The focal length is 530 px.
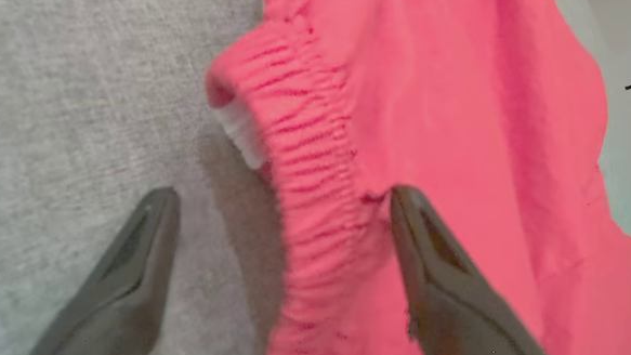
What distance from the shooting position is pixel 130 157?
4.49 inches

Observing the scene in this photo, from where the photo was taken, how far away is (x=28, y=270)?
3.64 inches

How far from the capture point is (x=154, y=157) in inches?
4.67

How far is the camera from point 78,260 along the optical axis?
3.92 inches

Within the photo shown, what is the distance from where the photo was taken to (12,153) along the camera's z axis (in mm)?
96

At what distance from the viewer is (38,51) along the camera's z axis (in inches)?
4.17

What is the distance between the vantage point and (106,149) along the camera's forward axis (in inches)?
4.36

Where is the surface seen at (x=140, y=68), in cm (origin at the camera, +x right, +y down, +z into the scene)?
(-4.2, -2.6, 12.3)

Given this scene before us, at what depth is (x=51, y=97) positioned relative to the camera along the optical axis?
105 millimetres

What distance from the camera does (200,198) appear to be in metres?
0.125

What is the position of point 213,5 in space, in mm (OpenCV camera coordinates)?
(-29, -49, 148)

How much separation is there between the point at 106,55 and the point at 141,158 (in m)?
0.025

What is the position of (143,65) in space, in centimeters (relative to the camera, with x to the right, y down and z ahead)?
(-4.1, -2.7, 12.4)
